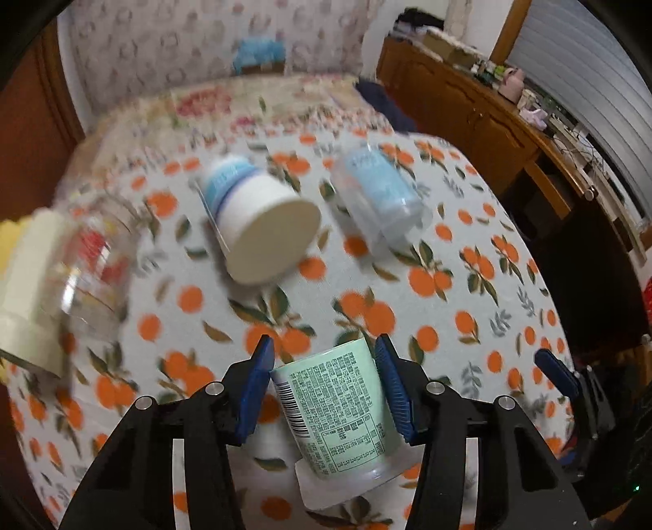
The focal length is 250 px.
The distance from the camera to the spot at (289, 379) is 9.3 centimetres.
Judging by eye, the spot at (360, 379) is 9.4 centimetres from the camera.
Seen from the camera, the spot at (413, 462) lies at a depth of 8.1 centimetres.
